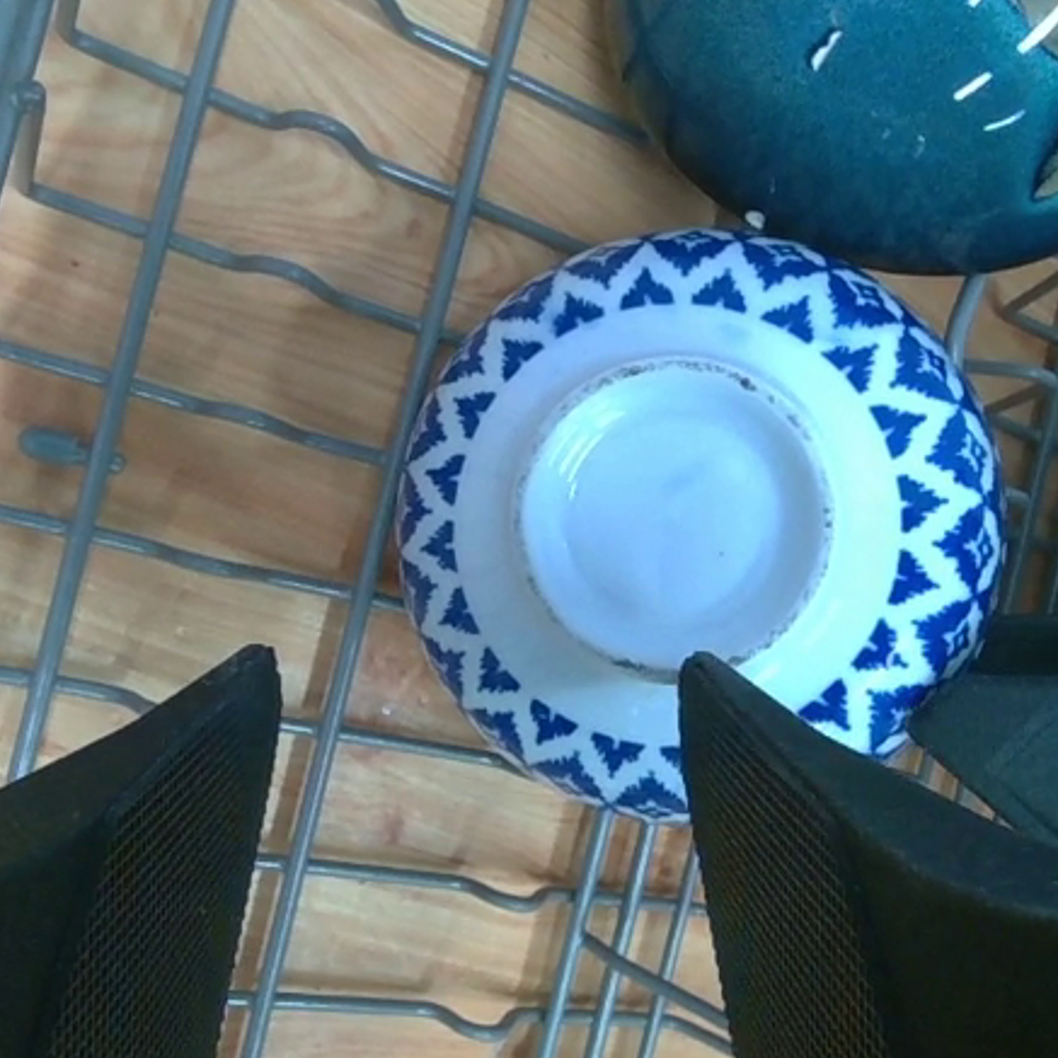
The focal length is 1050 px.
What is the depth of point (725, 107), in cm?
19.1
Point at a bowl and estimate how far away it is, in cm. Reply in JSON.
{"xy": [698, 473], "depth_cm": 15.3}
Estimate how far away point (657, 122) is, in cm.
20.9
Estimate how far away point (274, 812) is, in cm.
22.0
